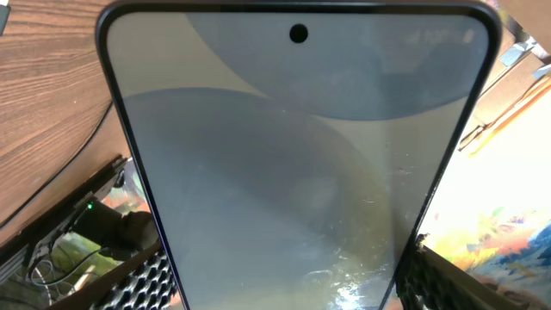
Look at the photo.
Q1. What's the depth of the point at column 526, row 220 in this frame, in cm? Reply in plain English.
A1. About 106.6 cm.

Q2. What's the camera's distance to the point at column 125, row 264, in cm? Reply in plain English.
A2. Maybe 7.2 cm.

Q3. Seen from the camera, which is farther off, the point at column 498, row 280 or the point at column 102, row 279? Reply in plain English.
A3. That would be the point at column 498, row 280.

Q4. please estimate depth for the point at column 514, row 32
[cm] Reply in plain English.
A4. 78.8 cm from the camera.

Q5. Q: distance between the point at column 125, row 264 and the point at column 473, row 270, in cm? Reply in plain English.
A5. I'd say 154.5 cm.

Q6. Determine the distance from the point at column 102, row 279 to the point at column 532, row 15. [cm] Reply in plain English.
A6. The distance is about 100.0 cm.

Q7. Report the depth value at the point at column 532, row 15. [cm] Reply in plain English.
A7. It's roughly 69.3 cm from the lens.

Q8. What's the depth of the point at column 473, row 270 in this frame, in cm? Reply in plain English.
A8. Approximately 122.3 cm.

